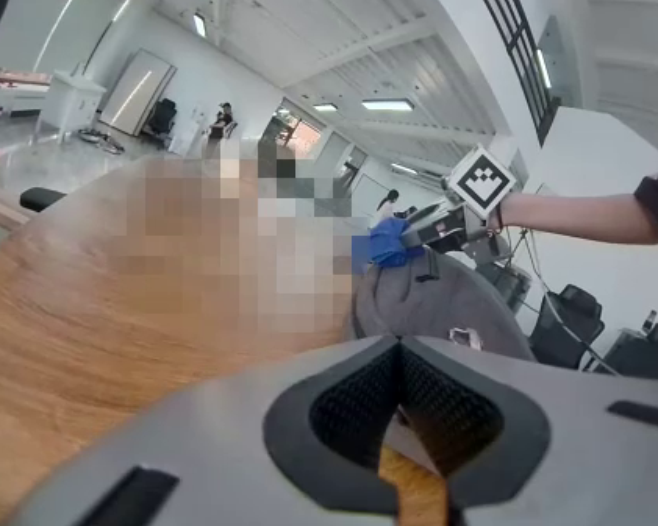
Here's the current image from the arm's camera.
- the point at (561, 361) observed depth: 1.2 m
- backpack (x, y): (433, 302)
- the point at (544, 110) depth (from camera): 2.0 m
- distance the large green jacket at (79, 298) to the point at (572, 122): Not found
